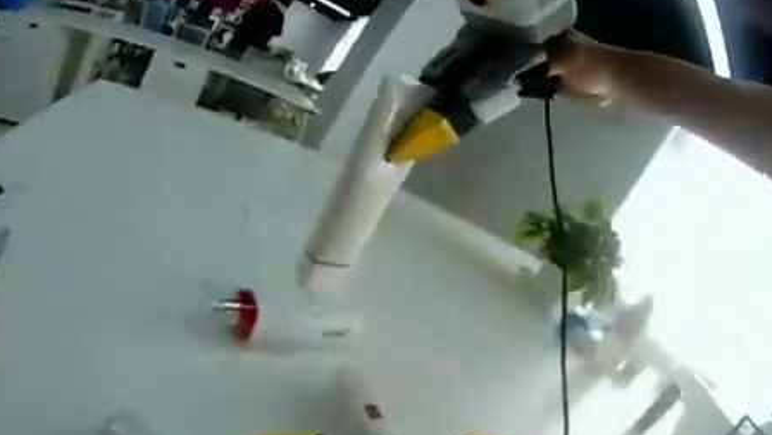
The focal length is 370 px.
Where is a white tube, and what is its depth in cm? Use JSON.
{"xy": [367, 183], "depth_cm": 25.0}
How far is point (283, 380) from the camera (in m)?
0.302
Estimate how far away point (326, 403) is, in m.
0.307
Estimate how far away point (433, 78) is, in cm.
24.1
